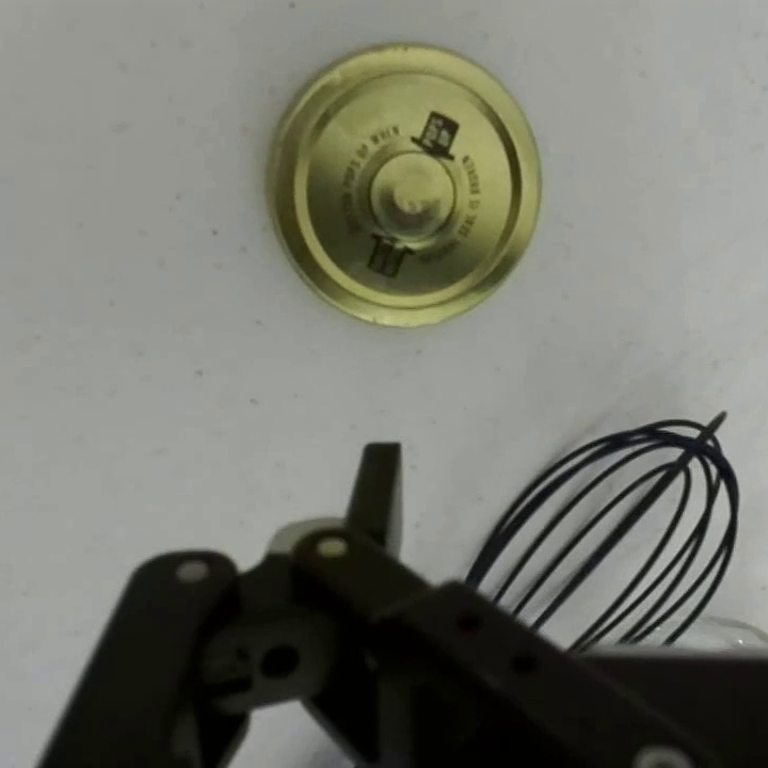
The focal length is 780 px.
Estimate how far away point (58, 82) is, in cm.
16.7
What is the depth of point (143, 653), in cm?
9.1
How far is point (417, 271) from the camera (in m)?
0.19
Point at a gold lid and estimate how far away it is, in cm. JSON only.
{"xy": [402, 169], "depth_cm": 18.3}
